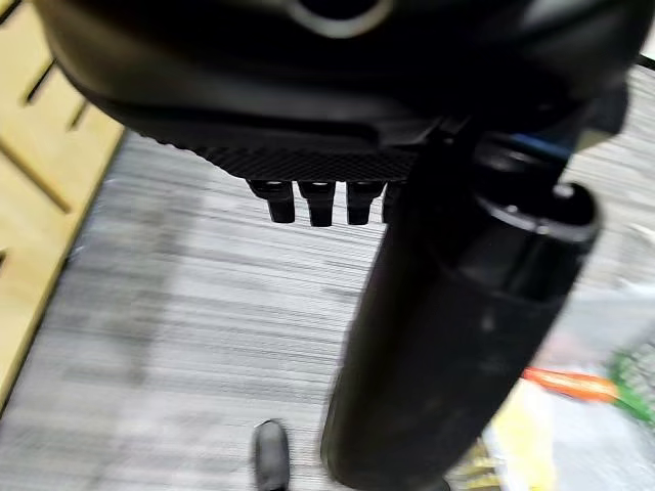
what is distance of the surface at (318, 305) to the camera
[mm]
703 millimetres.
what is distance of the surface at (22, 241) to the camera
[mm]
445 millimetres.
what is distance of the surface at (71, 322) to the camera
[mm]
591 millimetres.
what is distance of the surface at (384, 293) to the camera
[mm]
65 millimetres.
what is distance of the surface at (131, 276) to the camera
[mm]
648 millimetres.
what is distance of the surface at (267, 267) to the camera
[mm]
719 millimetres.
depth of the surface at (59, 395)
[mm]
540 millimetres.
